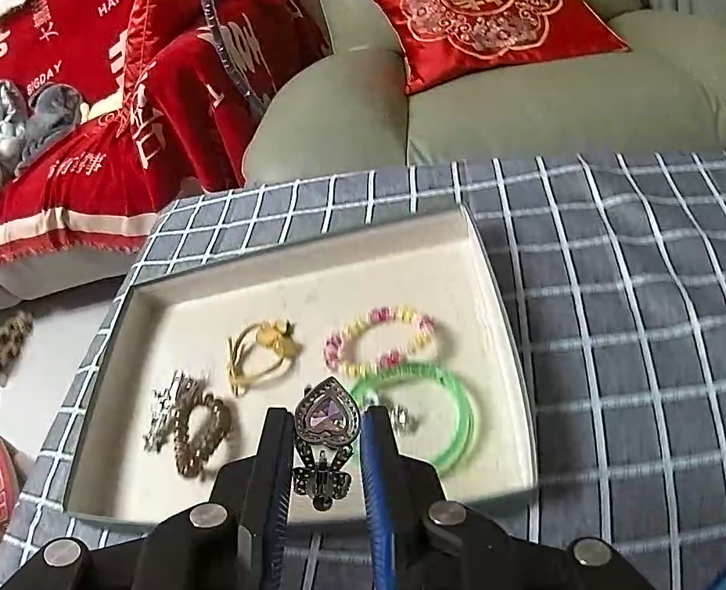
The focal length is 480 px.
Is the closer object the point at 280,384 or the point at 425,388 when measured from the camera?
the point at 425,388

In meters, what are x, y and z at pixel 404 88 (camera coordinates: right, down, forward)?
(0.081, -0.376, 0.820)

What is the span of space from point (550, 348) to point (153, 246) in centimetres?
39.5

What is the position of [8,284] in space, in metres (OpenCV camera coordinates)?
(-1.084, -0.038, 1.192)

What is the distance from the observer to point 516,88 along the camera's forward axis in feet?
2.202

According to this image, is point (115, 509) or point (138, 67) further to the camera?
point (138, 67)

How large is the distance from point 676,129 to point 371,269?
0.512 meters

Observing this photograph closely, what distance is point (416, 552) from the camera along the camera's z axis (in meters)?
0.072

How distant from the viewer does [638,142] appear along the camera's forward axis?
0.549 metres

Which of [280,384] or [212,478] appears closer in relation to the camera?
[212,478]

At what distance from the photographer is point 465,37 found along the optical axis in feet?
2.409

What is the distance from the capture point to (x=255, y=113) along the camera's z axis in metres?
0.839

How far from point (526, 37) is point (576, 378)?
68.1 cm

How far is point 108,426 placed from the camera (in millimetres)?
316

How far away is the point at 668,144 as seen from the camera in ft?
1.768

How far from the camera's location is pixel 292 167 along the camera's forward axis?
2.122 feet

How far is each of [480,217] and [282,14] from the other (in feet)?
3.849

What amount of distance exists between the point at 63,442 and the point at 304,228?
0.933 ft

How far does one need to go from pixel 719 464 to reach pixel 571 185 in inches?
9.85

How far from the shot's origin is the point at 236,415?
30.8 cm

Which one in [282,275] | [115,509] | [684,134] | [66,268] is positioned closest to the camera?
[115,509]

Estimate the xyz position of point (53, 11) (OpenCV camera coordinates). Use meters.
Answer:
(-1.007, -0.965, 1.154)

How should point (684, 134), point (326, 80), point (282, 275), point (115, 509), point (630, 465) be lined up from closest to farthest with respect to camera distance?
point (630, 465), point (115, 509), point (282, 275), point (684, 134), point (326, 80)
